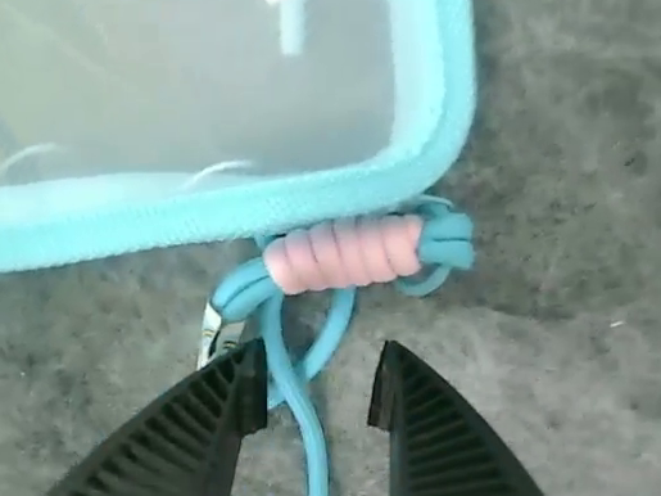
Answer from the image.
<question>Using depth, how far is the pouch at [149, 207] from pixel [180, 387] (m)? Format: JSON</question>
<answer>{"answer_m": 0.051}</answer>
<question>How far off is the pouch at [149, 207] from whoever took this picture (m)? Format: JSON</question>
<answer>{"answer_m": 0.143}</answer>
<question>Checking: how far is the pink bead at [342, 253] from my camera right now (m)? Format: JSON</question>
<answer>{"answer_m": 0.135}</answer>
